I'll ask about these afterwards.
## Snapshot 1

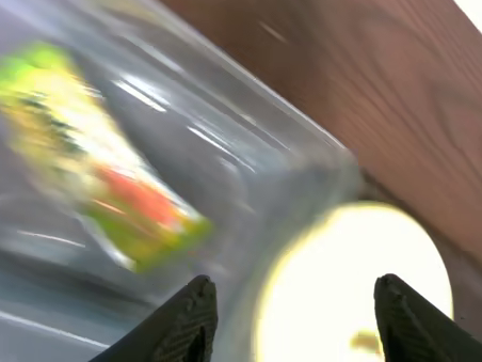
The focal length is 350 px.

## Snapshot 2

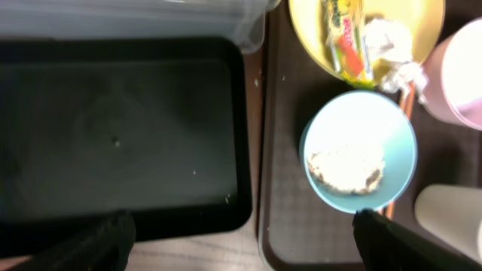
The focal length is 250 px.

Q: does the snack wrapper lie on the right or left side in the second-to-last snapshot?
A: left
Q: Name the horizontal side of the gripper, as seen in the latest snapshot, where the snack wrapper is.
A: right
